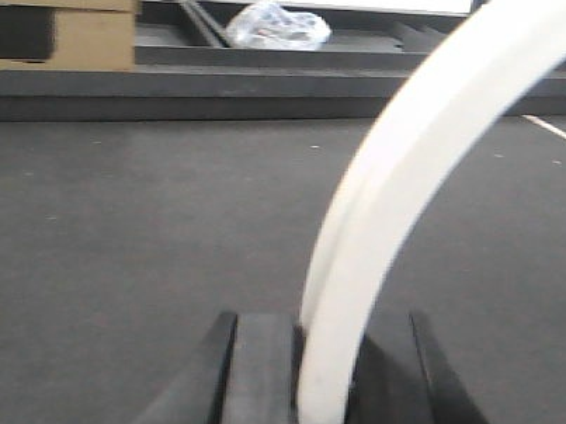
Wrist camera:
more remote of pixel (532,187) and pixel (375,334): Pixel (532,187)
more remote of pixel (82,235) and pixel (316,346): Pixel (82,235)
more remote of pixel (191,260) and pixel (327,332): Pixel (191,260)
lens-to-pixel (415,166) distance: 10.7 cm
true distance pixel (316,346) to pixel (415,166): 3.0 cm
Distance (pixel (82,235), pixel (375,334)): 71.9 cm
